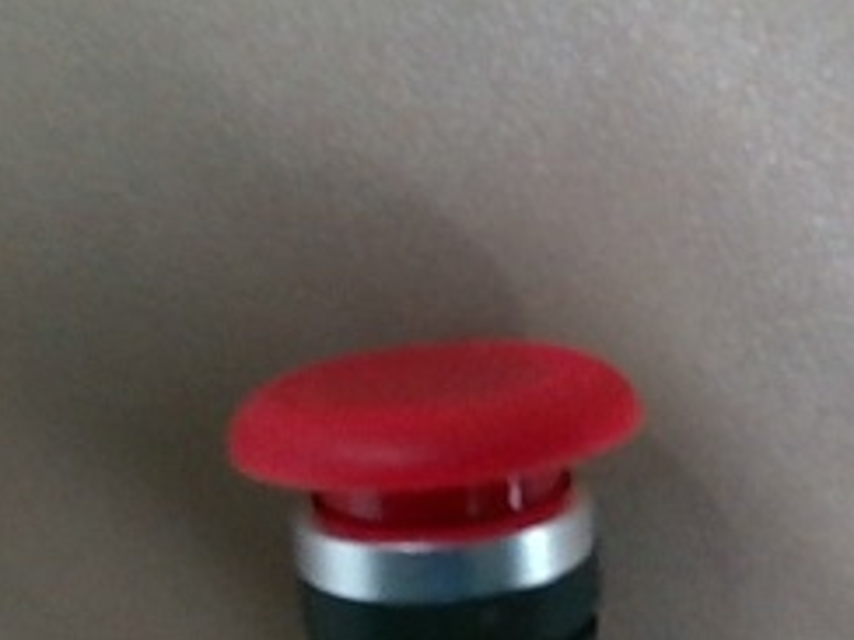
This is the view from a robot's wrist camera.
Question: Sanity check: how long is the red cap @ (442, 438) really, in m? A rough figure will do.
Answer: 0.04m

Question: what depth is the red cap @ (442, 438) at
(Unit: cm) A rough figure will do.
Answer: 12cm

